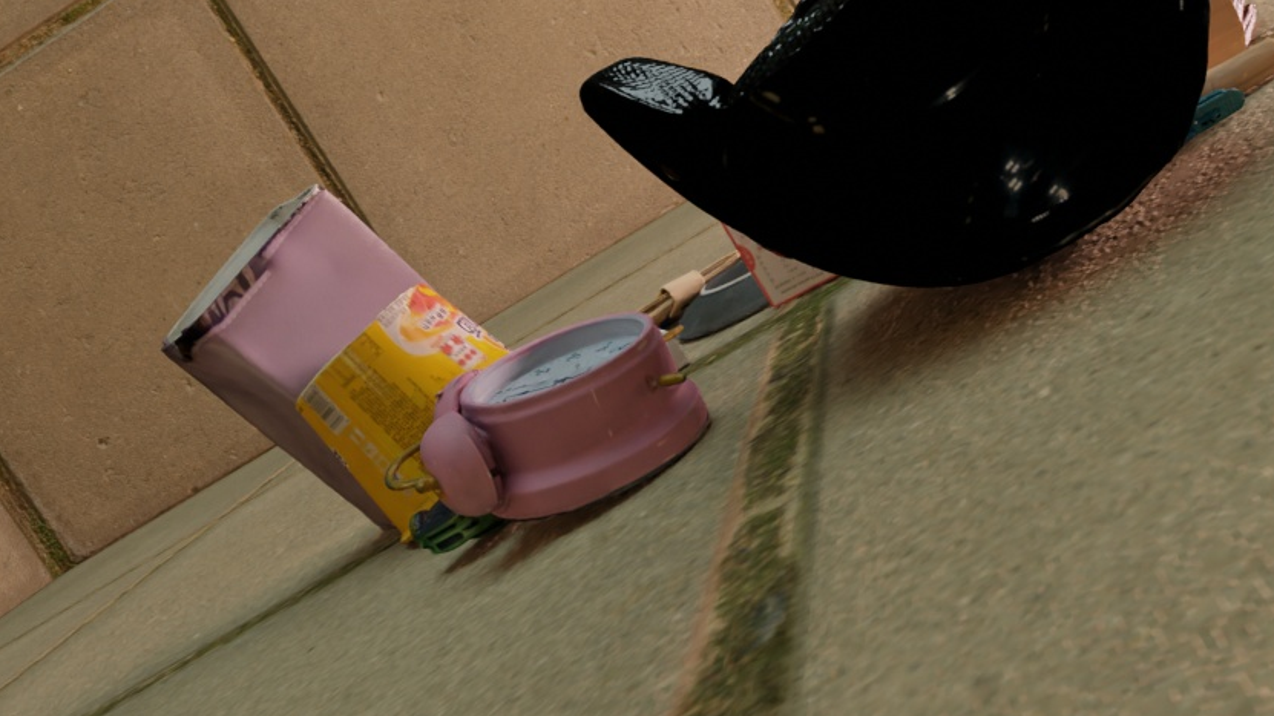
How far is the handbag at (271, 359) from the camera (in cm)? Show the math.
Edges: (163, 343), (393, 529)
Real size ≈ 20.2 cm
Size in the image = √((393 − 163)² + (529 − 343)²) = 296 px
Focal length ≈ 1410 px
Depth = focal length × real size / size in the image = 1410 × 20.2 / 296 = 96.2 cm
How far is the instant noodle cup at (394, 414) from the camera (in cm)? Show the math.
Edges: (351, 342), (495, 524)
Real size ≈ 14.4 cm
Size in the image = √((495 − 351)² + (524 − 342)²) = 232 px
Depth = focal length × real size / size in the image = 1410 × 14.4 / 232 = 87.5 cm
